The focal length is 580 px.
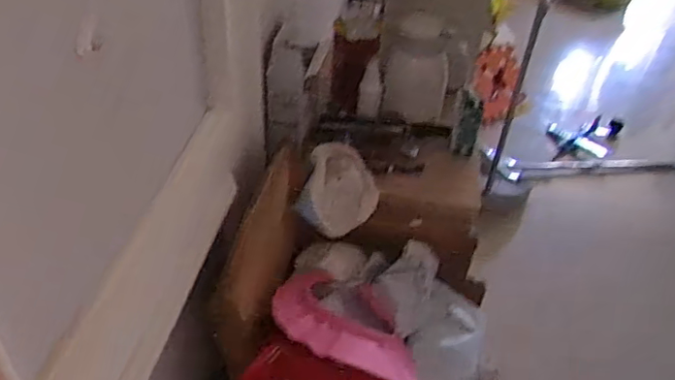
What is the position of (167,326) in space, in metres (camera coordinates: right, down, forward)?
(-0.197, 0.158, 0.675)

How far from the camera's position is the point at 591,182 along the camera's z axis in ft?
8.79

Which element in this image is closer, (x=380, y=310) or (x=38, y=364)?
(x=38, y=364)

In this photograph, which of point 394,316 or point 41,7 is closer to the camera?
point 41,7

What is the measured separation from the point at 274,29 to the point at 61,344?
677 mm

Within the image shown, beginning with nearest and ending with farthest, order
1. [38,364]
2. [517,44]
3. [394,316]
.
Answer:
1. [38,364]
2. [394,316]
3. [517,44]

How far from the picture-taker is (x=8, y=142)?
17.46 inches

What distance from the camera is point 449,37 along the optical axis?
1147 mm

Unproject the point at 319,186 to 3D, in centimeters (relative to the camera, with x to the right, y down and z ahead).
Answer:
(-3.2, -0.6, 103.8)

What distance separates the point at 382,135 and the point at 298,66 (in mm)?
290

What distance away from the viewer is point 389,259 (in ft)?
3.48

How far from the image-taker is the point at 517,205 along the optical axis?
7.530ft

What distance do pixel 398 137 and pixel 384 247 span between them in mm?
274

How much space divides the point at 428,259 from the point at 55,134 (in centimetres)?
70.7

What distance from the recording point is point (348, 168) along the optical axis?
107.6cm

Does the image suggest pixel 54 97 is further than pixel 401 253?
No

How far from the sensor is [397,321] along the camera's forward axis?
1.03m

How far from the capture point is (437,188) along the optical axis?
1175 mm

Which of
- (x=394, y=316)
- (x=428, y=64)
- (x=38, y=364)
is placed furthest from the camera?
(x=428, y=64)

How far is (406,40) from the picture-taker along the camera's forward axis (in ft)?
3.88

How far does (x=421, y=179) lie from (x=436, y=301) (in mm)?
277

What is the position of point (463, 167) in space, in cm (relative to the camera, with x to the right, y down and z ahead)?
(25.3, -4.6, 117.3)

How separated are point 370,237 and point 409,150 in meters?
0.23
